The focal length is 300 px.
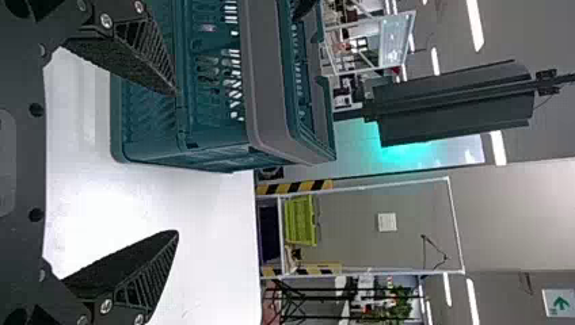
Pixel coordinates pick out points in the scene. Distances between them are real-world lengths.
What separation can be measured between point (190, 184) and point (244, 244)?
22.9cm

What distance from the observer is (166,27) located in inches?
14.80

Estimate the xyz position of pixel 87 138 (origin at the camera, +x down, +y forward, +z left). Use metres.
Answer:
(-0.027, 0.345, 0.241)

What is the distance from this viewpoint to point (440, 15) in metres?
5.515

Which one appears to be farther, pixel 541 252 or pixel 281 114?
pixel 541 252

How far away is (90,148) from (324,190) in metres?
1.880

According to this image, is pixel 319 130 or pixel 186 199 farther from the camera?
pixel 319 130

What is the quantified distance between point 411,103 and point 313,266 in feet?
4.368

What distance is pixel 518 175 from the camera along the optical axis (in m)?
1.935

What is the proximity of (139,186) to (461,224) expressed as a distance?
213.5cm

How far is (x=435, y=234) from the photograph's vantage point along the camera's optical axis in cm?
203.7

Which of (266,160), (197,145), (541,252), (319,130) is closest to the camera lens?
(197,145)

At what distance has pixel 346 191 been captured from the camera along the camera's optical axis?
225.6 cm

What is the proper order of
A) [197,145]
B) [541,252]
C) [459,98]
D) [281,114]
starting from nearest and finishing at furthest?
1. [281,114]
2. [197,145]
3. [459,98]
4. [541,252]

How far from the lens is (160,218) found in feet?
1.448

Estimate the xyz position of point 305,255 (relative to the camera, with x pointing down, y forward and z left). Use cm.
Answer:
(73.6, 230.0, -10.8)

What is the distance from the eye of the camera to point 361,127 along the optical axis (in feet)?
7.748

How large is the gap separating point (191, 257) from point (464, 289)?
12.530 ft

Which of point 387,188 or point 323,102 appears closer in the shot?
point 323,102

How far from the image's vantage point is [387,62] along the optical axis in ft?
7.450

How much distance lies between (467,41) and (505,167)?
3.339 meters

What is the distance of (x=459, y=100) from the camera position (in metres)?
1.403

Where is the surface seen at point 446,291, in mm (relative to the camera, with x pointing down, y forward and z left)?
(1546, 3449, -1830)
